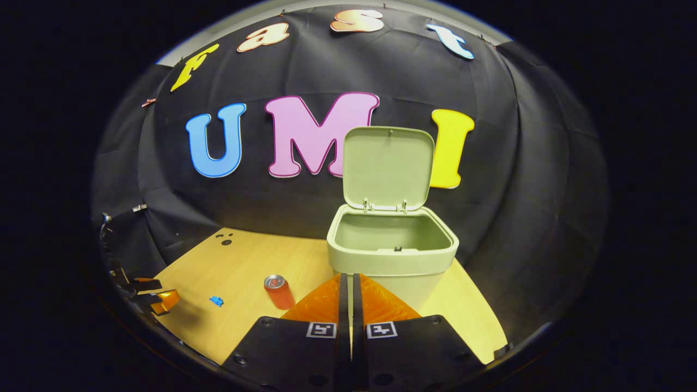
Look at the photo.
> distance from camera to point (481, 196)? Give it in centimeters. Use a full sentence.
The estimated depth of point (481, 196) from the camera is 54.3cm.
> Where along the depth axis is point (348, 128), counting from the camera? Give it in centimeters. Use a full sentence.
The distance between the lens and point (348, 128) is 47.8cm.
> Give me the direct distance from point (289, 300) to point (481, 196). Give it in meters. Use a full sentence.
The segment joining point (289, 300) and point (481, 196) has a length of 0.749m.
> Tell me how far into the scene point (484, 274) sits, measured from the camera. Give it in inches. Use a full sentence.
Looking through the camera, point (484, 274) is about 21.8in away.
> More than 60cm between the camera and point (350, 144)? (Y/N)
N
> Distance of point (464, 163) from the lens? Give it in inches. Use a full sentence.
The distance between the lens and point (464, 163) is 19.5in.
